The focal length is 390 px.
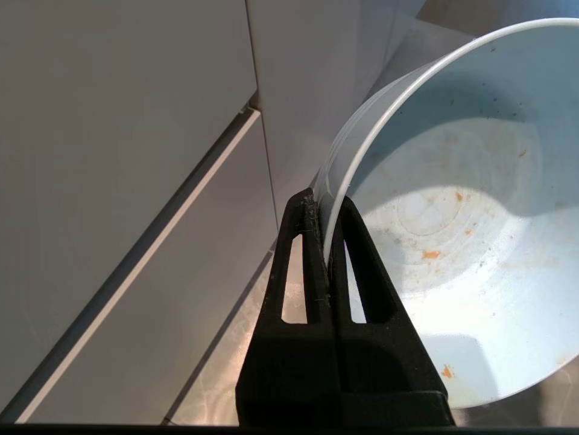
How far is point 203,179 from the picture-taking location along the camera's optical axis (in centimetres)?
38.6

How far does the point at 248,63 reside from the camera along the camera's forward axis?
369mm

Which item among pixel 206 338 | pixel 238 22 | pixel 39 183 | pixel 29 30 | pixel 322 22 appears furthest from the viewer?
pixel 206 338

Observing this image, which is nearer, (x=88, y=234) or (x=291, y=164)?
(x=88, y=234)

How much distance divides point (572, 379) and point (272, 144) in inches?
25.07

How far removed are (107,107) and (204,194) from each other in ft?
0.533

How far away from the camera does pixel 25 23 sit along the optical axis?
17.8cm

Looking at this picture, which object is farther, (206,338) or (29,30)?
(206,338)

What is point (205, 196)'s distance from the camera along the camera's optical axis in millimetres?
398

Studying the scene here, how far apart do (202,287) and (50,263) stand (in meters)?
0.248

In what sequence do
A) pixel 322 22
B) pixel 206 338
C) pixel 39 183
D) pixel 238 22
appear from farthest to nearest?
pixel 206 338
pixel 322 22
pixel 238 22
pixel 39 183

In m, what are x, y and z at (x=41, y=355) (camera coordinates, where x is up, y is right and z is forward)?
(-0.099, -0.178, 0.274)

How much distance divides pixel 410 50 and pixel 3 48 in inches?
40.89

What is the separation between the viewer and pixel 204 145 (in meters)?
0.358

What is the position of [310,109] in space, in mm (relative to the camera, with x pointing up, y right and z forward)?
(158, 30, 575)

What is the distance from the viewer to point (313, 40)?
19.08 inches

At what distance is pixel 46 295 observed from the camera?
10.06 inches

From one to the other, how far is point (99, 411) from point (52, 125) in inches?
11.73

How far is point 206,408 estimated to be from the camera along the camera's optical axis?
0.644 metres

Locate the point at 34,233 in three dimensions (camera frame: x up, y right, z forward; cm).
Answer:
(-1.0, -15.3, 22.9)

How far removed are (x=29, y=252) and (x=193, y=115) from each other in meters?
0.160

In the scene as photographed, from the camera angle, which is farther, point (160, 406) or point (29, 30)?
point (160, 406)

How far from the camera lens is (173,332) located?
1.509 feet
